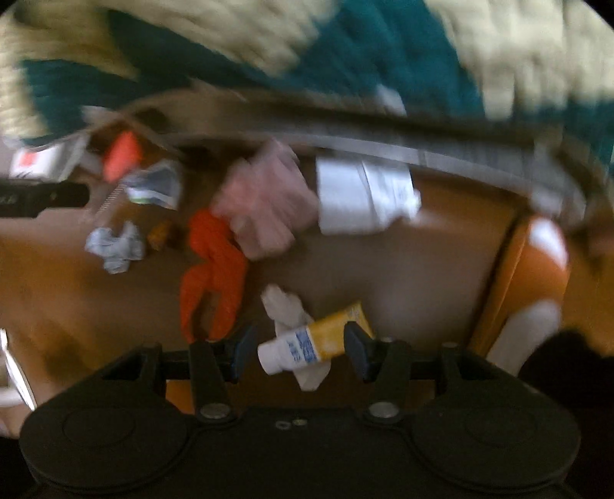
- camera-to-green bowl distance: Not in this picture
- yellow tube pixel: (313, 346)
